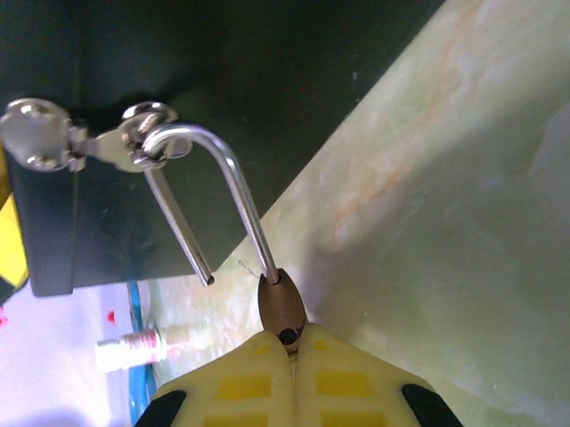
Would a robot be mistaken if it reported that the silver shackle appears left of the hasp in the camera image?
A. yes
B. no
A
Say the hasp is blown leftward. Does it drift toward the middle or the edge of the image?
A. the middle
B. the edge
B
